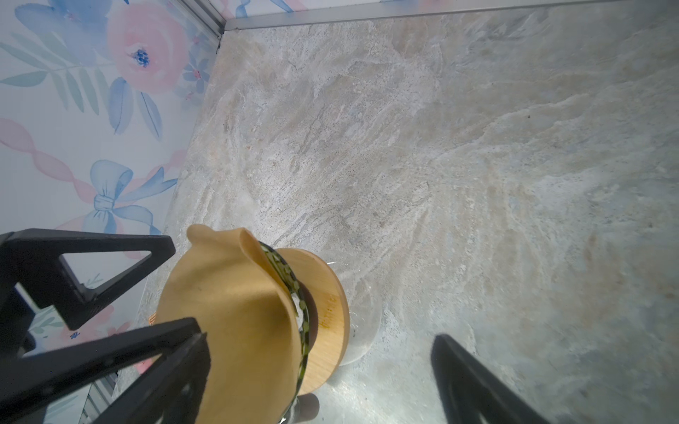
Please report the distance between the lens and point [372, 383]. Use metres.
0.261 m
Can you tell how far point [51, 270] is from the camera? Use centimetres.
14.4 cm
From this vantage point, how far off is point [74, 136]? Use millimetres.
377 mm
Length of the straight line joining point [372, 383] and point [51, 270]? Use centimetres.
28.8 cm
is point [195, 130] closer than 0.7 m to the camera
yes
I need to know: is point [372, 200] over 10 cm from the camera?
yes
